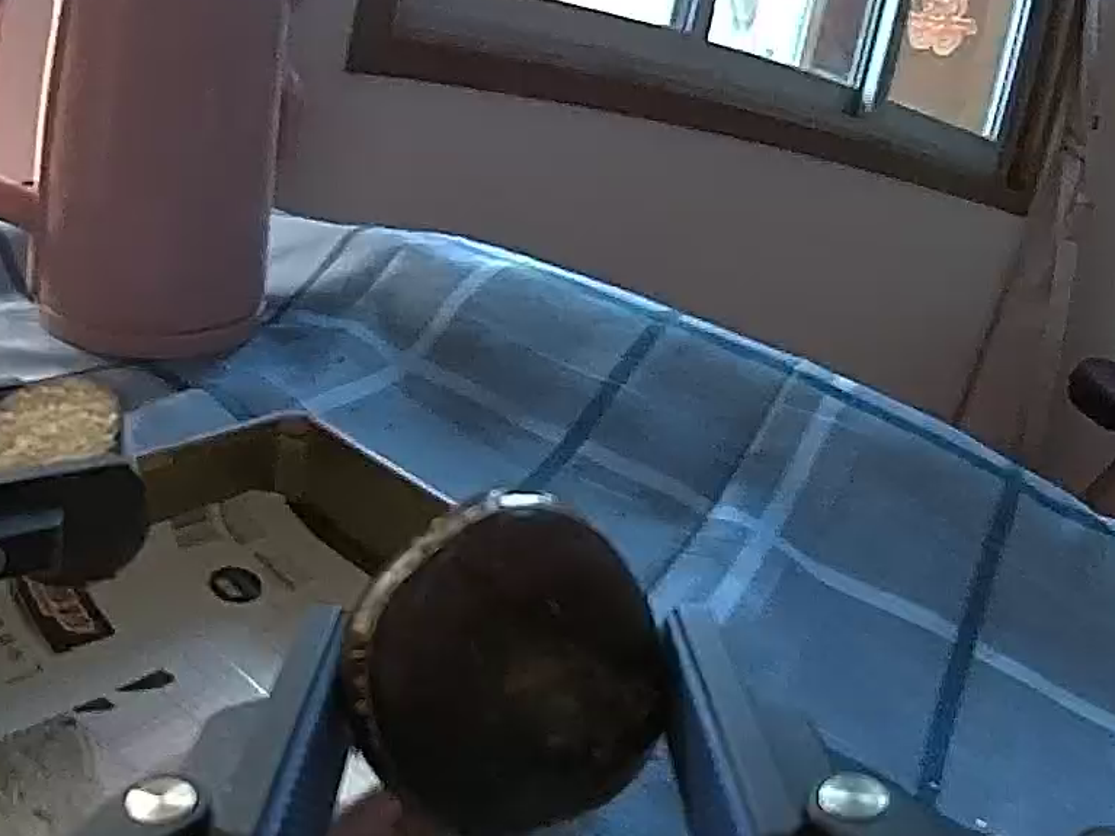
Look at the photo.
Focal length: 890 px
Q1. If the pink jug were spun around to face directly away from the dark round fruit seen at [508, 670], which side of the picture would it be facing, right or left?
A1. Left

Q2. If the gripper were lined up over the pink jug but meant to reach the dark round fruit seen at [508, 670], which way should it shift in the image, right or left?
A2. Right

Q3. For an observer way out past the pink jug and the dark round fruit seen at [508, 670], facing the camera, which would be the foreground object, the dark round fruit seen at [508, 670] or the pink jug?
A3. The pink jug

